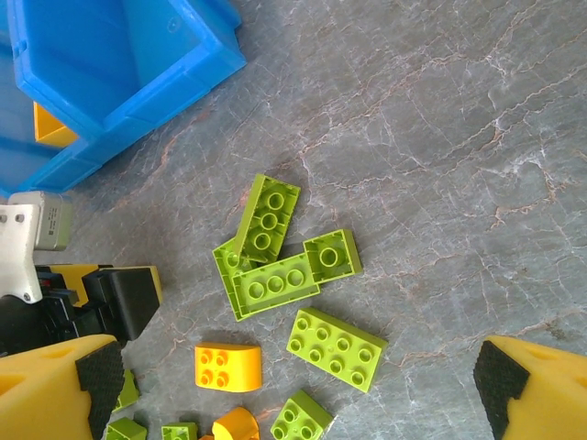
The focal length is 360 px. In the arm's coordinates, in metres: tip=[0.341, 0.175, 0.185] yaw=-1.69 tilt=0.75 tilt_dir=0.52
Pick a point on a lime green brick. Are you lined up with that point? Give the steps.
Lime green brick: pixel (325, 341)
Spot straight below the gripper: (420, 297)
Offset right in the image ≈ -0.062 m
Offset up in the image ≈ -0.032 m
Image right, in the arm's axes = (cos(yaw), sin(yaw)) = (cos(-1.69), sin(-1.69)) = (-0.119, -0.993)
Image up, in the arm's axes = (-sin(yaw), cos(yaw)) = (0.993, -0.119)
Move = offset right × image right + offset up × image up = -0.062 × (-0.119, -0.993) + (-0.032) × (0.993, -0.119) = (-0.024, 0.065) m
Target = tip + move = (0.341, 0.175) + (-0.024, 0.065) = (0.317, 0.240) m
Length of the move = √((-0.024)² + 0.065²) = 0.069 m
Lined up (within 0.02 m)? 0.069 ≥ 0.02, so no
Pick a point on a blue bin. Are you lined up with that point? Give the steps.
Blue bin: pixel (113, 68)
Spot straight below the gripper: (420, 297)
Offset right in the image ≈ -0.281 m
Offset up in the image ≈ 0.217 m
Image right, in the arm's axes = (cos(yaw), sin(yaw)) = (cos(-1.69), sin(-1.69)) = (-0.119, -0.993)
Image up, in the arm's axes = (-sin(yaw), cos(yaw)) = (0.993, -0.119)
Move = offset right × image right + offset up × image up = -0.281 × (-0.119, -0.993) + 0.217 × (0.993, -0.119) = (0.249, 0.253) m
Target = tip + move = (0.341, 0.175) + (0.249, 0.253) = (0.590, 0.428) m
Length of the move = √(0.249² + 0.253²) = 0.355 m
Lined up (within 0.02 m)? 0.355 ≥ 0.02, so no
